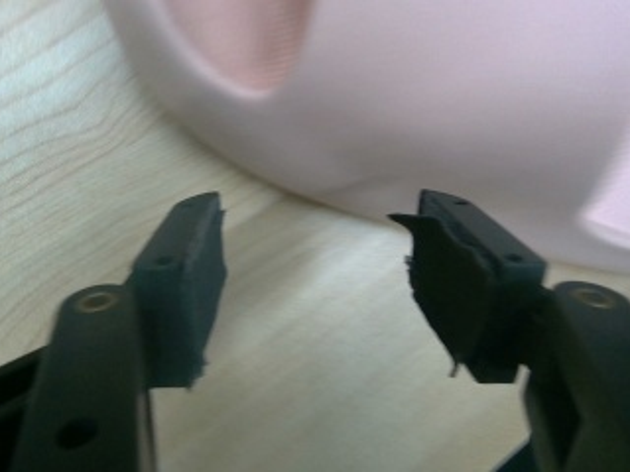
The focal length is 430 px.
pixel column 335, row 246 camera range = 0.152 meters
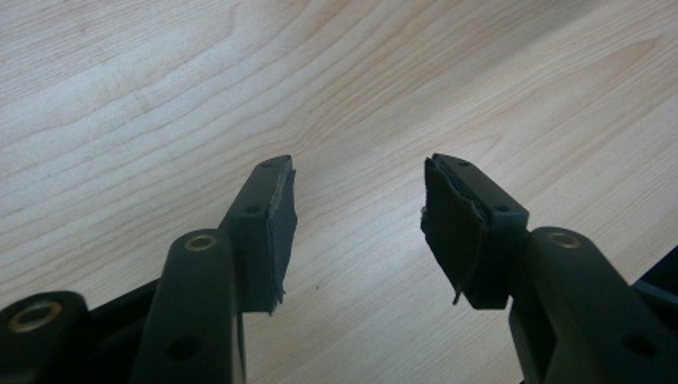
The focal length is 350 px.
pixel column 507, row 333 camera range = 0.198 meters
